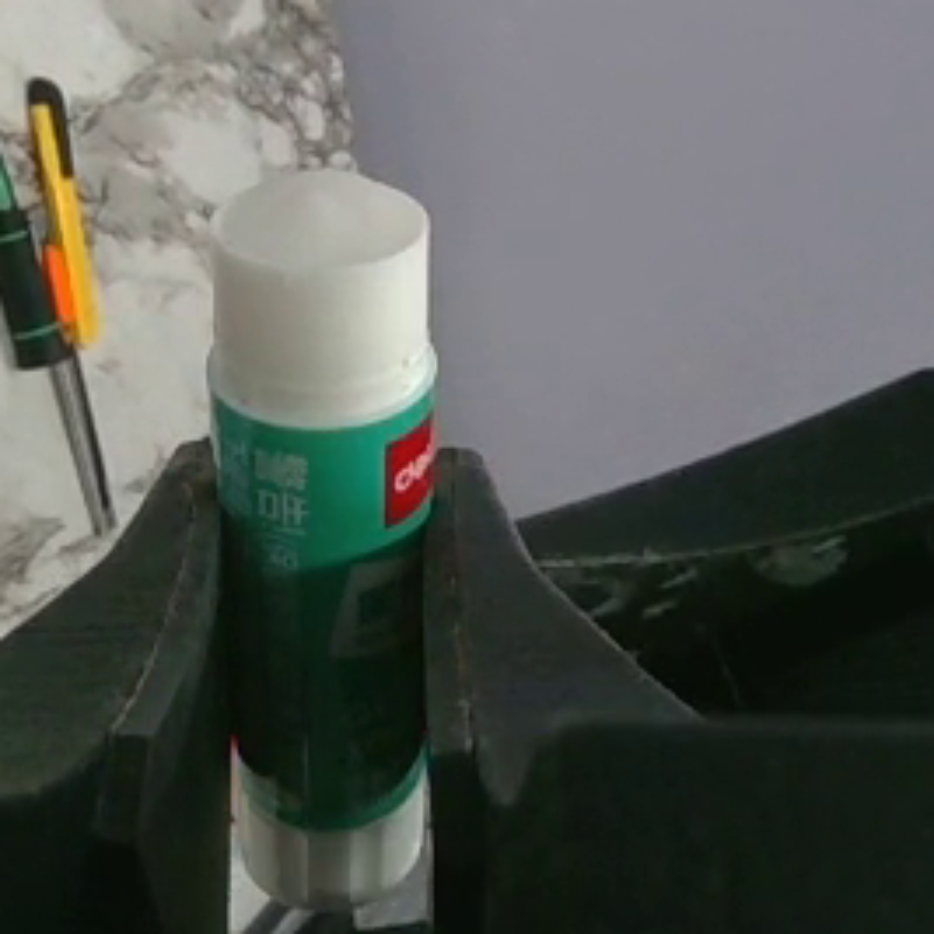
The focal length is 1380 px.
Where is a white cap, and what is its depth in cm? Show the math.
Position in the image: (316, 250)
Endpoints: (321, 169), (321, 411)
Span in the image = 411 - 169 = 242 px
True span ≈ 2.0 cm
Depth = focal length · true span / span in the image = 1380 · 2.0 / 242 = 11.4 cm
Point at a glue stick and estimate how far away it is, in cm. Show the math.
Position in the image: (316, 372)
Endpoints: (225, 540), (421, 540)
Span in the image = 421 - 225 = 196 px
True span ≈ 1.6 cm
Depth = focal length · true span / span in the image = 1380 · 1.6 / 196 = 11.3 cm
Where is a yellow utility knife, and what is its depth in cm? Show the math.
Position in the image: (47, 103)
Endpoints: (37, 78), (80, 344)
Span in the image = √((80 - 37)² + (344 - 78)²) = 269 px
True span ≈ 10.2 cm
Depth = focal length · true span / span in the image = 1380 · 10.2 / 269 = 52.3 cm
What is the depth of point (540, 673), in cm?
8.5
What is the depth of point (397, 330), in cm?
11.0
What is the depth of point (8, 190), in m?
0.489
